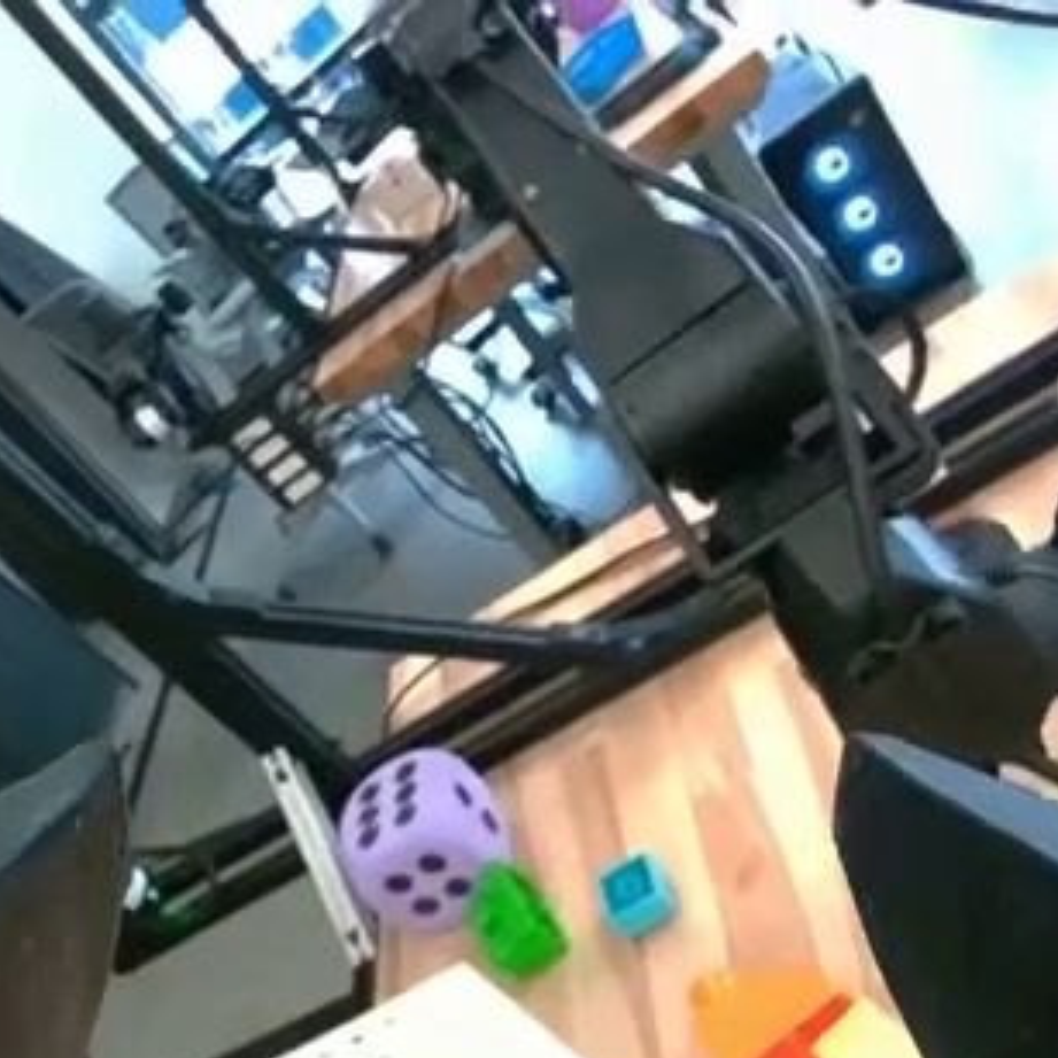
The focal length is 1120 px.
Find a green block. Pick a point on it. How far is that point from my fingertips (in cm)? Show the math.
Where the fingertips would meet: pixel (510, 807), depth ≈ 10.9 cm
Green block: pixel (511, 914), depth ≈ 62.6 cm
Forward = object depth − fingertip depth = 62.6 − 10.9 = 51.7 cm
Right of the fingertips ≈ 5.1 cm
Down from the fingertips ≈ 14.9 cm
Total distance = √(forward² + right² + down²) = √(51.7² + 5.1² + 14.9²) = 54.0 cm
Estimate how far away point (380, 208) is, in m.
2.023
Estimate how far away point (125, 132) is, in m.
1.738
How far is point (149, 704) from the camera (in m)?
3.516
